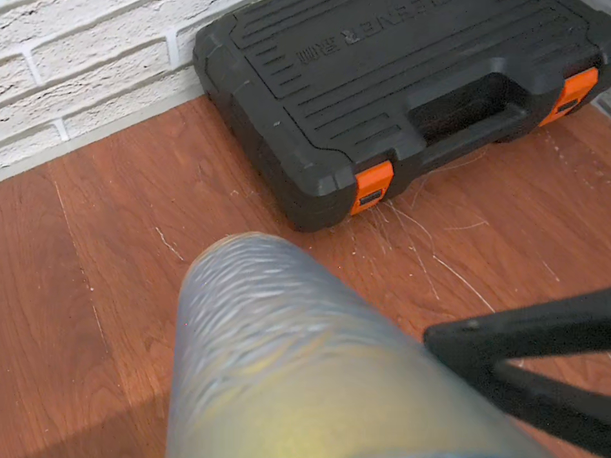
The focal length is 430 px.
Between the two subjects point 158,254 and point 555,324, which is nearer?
point 555,324

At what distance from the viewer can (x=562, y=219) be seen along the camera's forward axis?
53.3 cm

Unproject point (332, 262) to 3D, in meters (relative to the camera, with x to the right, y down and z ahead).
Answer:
(0.022, 0.035, 0.477)

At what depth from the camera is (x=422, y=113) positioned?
0.51m

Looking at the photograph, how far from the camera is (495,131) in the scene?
1.703ft

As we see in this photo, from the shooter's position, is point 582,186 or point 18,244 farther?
point 582,186

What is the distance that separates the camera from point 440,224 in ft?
1.69

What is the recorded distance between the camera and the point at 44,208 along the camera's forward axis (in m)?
0.47

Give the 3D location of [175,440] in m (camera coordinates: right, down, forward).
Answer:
(-0.028, 0.044, 0.088)

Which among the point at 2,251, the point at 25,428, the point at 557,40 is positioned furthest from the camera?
the point at 557,40

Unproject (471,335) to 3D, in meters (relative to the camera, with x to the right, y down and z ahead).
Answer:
(0.036, 0.024, 0.116)

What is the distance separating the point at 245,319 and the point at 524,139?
54.2cm

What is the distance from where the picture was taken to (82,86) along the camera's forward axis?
516 mm

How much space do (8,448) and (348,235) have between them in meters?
0.40

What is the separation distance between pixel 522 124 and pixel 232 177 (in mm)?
294

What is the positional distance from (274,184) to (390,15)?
22.6cm

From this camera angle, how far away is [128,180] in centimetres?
50.2

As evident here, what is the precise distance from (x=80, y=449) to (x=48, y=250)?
8.46 inches

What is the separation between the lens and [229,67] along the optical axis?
19.64 inches

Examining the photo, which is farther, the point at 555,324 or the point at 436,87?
the point at 436,87

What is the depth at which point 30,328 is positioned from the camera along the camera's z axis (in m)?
0.39

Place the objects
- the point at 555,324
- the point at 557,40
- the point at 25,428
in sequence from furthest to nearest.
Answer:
1. the point at 557,40
2. the point at 25,428
3. the point at 555,324

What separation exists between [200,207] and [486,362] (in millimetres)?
413
